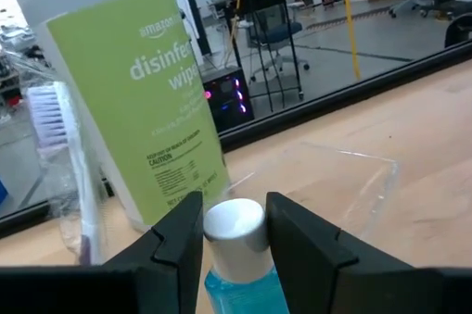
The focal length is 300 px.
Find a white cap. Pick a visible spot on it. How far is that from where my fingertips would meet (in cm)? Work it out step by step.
Where the fingertips would meet: at (234, 202), depth ≈ 11.0 cm
White cap: at (236, 234), depth ≈ 9.8 cm
Ahead = object depth - fingertip depth = 9.8 - 11.0 = -1.2 cm
Right of the fingertips ≈ 0.0 cm
Down from the fingertips ≈ 0.8 cm
Distance = √(ahead² + right² + down²) = √((-1.2)² + 0.0² + 0.8²) = 1.4 cm
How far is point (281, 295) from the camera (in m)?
0.107
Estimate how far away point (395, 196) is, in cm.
19.4
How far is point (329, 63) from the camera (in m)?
2.713
